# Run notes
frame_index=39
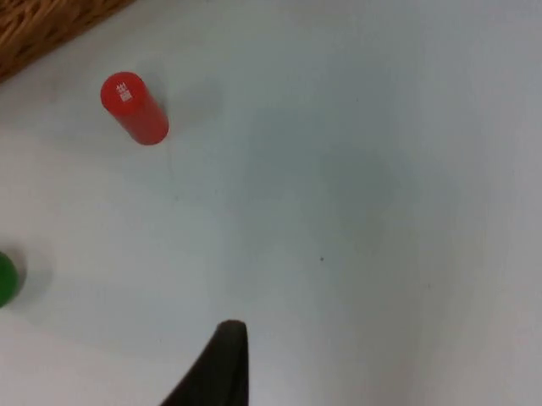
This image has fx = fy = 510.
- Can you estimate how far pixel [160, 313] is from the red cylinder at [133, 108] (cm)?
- 13.8 centimetres
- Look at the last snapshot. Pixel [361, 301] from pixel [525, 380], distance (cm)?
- 11.4 centimetres
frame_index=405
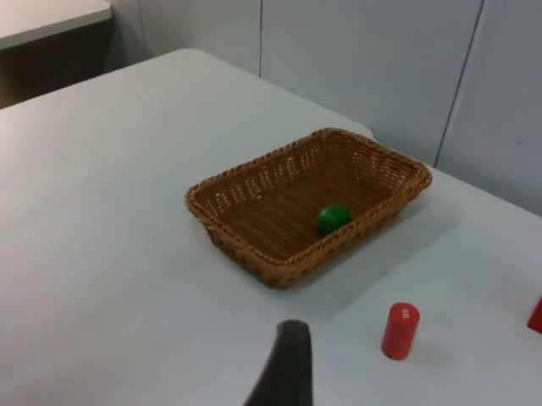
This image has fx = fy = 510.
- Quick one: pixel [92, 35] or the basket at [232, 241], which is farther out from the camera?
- pixel [92, 35]
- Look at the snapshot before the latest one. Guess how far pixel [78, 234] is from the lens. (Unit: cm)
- 36.9 centimetres
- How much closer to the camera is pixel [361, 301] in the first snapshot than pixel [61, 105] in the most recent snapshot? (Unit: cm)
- 58.1 centimetres
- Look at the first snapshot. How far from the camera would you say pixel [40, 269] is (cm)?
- 36.4 centimetres
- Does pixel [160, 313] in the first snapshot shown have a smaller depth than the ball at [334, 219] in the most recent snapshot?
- yes
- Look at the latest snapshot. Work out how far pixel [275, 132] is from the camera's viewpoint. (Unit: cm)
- 89.5 centimetres
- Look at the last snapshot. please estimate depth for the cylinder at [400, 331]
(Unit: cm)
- 51.2 centimetres
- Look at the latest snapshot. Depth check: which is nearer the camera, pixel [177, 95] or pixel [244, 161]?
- pixel [244, 161]
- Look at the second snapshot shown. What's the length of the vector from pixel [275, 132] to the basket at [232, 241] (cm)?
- 36.3 centimetres
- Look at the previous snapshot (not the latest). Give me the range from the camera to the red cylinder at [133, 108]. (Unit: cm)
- 32.7 centimetres
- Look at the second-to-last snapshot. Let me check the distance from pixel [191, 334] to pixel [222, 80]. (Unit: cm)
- 18.9 centimetres
